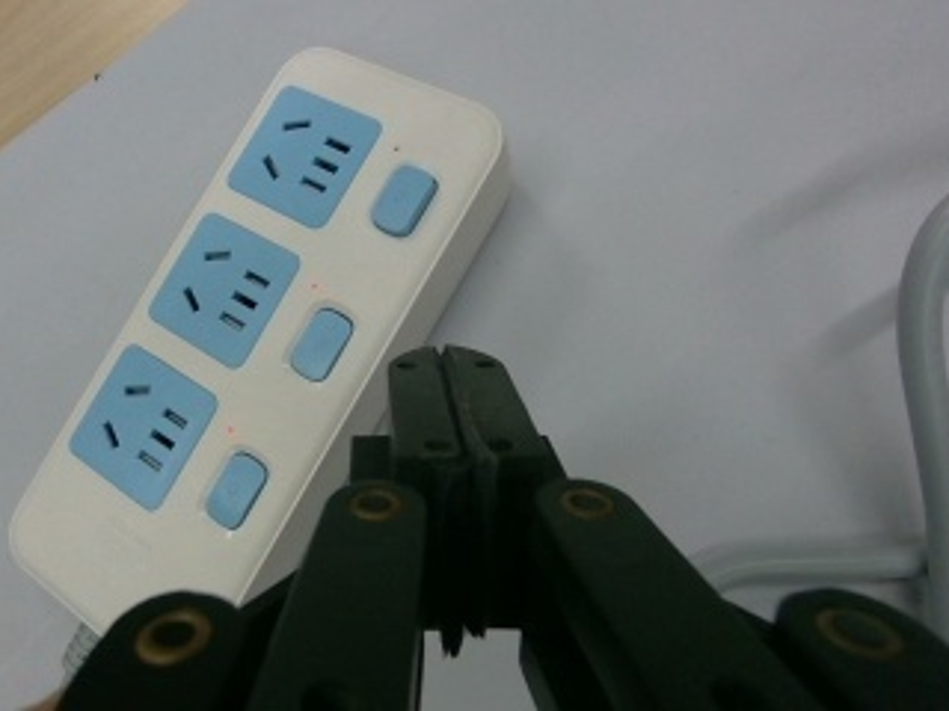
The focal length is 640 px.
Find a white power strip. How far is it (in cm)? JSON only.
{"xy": [333, 232], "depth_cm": 16.6}
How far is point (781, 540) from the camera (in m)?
0.15
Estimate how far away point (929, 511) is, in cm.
13.9
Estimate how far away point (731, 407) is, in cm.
16.2
